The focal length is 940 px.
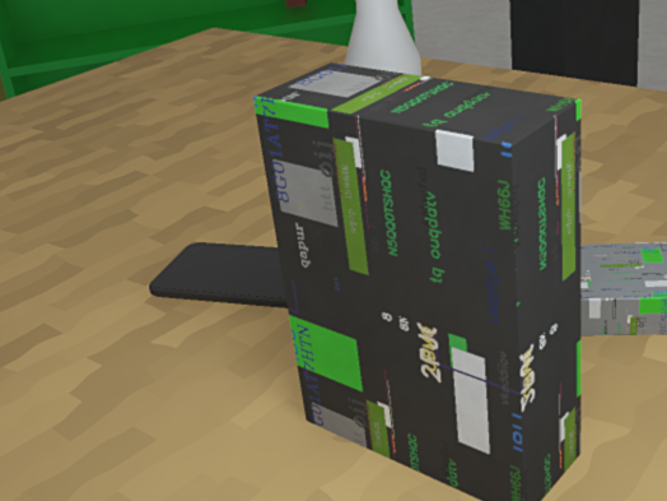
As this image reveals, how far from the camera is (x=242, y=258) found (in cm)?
75.1

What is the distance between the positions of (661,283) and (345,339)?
9.01 inches

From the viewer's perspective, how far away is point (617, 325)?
1.983ft

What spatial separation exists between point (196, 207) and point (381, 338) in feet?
1.36

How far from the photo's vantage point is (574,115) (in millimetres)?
418

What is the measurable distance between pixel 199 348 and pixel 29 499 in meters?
0.16

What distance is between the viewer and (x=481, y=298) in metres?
0.43

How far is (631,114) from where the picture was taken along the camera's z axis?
0.95m

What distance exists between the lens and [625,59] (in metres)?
2.10

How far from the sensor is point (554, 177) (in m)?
0.42

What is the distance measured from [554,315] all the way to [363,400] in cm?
12.8

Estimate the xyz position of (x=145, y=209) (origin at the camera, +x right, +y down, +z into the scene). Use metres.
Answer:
(-0.173, -0.038, 0.877)

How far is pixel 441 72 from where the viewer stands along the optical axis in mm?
1139

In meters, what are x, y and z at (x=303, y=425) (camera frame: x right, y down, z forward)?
(-0.018, 0.104, 0.568)

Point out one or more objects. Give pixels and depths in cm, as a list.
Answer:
- box (433, 270): 44.3 cm
